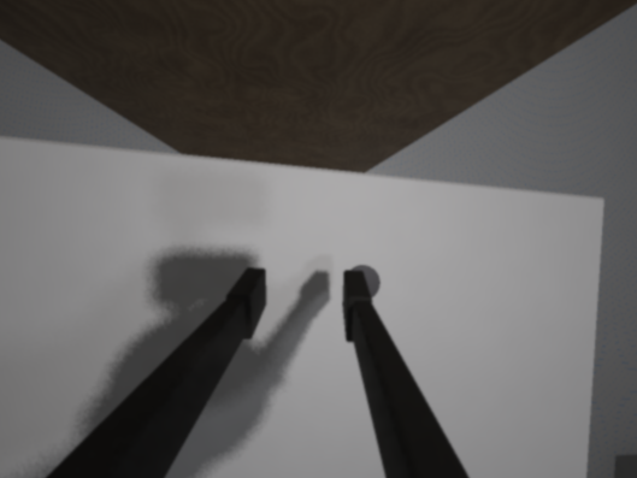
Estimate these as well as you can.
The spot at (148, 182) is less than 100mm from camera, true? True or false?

False

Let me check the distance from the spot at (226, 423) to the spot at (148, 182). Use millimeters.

Around 152mm

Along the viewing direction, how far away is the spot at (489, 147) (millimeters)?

Around 1087mm

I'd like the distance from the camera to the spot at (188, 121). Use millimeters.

Around 511mm

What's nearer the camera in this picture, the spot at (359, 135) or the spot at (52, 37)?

The spot at (52, 37)

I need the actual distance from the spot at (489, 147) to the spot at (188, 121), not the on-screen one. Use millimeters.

Around 1130mm

